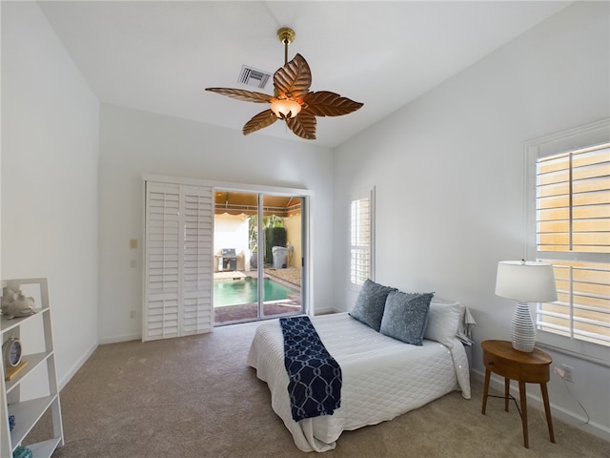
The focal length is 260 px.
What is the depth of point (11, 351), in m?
1.431
